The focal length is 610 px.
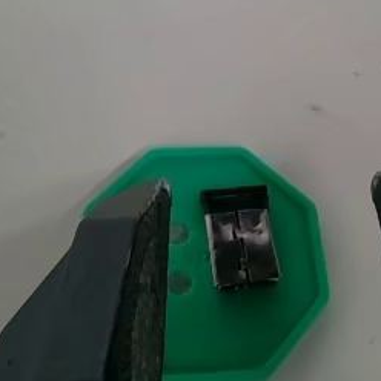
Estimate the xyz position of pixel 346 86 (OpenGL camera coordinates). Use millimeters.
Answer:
(37, 24, -140)

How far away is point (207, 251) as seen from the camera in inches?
4.69

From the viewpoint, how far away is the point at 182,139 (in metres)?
0.130

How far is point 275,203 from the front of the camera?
12.4 centimetres

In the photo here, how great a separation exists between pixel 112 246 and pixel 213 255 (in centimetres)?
4.5

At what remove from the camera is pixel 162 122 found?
0.132 m

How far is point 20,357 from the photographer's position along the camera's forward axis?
0.064 meters

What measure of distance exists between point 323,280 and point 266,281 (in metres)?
0.011

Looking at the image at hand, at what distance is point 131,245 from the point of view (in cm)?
7.4

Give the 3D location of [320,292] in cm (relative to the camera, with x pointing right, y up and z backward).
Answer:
(2.5, -1.9, -11.5)

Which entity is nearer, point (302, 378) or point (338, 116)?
point (302, 378)

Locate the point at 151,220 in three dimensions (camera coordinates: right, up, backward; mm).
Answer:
(-5, -4, -84)

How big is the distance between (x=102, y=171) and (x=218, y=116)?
28 mm

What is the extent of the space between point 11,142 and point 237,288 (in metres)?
0.056

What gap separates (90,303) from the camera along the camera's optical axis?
0.221ft

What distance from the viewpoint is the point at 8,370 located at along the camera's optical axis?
6.4 cm

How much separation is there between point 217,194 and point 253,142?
0.017 meters

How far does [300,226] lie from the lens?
0.122m
